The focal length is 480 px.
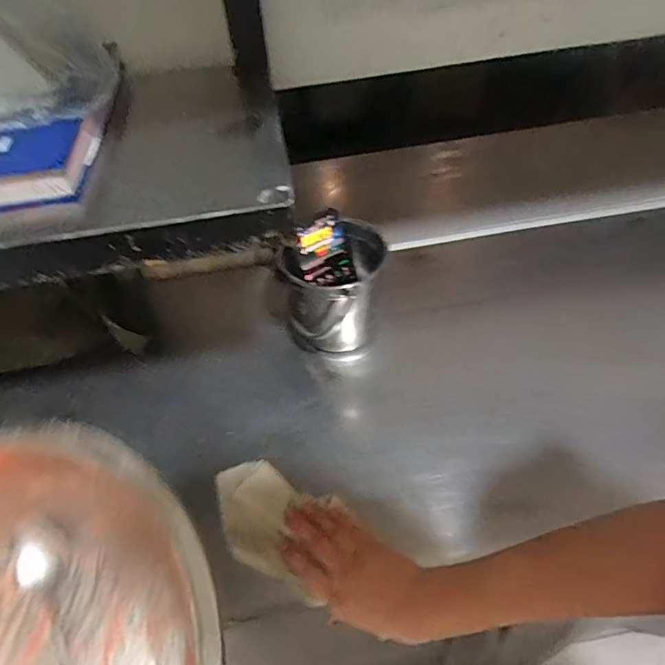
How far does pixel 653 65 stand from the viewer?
67.0cm

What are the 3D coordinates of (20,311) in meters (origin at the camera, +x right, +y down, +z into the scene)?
(-0.378, -0.025, 0.585)

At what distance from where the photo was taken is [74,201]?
1.281 ft

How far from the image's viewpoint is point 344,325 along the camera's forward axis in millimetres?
662

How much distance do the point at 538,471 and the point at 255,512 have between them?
30.7 centimetres

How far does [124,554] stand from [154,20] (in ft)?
1.746

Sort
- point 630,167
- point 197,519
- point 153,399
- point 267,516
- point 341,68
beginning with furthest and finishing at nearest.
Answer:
1. point 630,167
2. point 341,68
3. point 153,399
4. point 197,519
5. point 267,516

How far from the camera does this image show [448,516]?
506 mm

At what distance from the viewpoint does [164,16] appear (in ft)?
1.708

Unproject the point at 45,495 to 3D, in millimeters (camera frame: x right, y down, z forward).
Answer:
(-207, 118, 350)

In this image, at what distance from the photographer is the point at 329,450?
1.824 feet

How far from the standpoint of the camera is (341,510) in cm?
49.7

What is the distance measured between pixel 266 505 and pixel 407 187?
0.951 metres

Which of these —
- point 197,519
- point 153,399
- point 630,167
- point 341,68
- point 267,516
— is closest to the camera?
point 267,516

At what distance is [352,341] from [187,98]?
0.367 meters

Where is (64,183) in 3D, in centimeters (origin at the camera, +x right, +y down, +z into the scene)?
(-21.4, -11.8, 38.5)

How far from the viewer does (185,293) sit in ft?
2.067

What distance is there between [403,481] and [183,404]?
0.287 metres

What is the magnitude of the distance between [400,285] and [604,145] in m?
0.710

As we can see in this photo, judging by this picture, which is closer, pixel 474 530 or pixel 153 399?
pixel 474 530

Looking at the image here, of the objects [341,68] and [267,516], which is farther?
[341,68]

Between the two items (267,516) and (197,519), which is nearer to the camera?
(267,516)

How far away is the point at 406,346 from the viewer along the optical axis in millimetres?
664
